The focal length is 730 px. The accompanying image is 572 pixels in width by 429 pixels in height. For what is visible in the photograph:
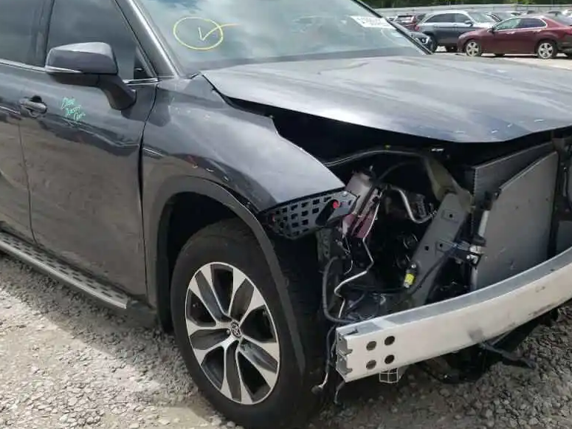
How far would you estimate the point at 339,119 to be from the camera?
2.47 m

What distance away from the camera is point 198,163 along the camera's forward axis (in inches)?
110

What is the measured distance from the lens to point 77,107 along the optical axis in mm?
3486

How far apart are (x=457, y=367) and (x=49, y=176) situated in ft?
7.32

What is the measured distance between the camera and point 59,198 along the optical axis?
371 centimetres

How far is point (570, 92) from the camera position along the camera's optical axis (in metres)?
2.92

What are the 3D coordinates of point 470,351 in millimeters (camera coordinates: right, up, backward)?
(690, -511, -2752)

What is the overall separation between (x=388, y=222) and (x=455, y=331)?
0.54 m

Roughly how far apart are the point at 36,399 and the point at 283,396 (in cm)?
130

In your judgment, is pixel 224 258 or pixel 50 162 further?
pixel 50 162

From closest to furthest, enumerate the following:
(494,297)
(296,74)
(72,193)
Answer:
1. (494,297)
2. (296,74)
3. (72,193)

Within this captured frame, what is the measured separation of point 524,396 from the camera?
325 centimetres

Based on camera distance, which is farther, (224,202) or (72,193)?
(72,193)

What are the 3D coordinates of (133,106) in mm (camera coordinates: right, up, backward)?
(-668, 474, -3174)

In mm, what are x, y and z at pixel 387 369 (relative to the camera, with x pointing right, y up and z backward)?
(326, -494, -2358)

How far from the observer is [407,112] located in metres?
2.49

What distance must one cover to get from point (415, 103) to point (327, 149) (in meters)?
0.40

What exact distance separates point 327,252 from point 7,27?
9.21 feet

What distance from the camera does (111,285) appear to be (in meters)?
3.57

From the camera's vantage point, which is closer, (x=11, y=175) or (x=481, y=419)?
(x=481, y=419)

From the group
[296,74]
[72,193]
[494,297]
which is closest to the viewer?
[494,297]

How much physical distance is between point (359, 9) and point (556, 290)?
2.28 metres

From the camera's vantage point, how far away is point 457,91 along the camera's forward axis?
276 cm
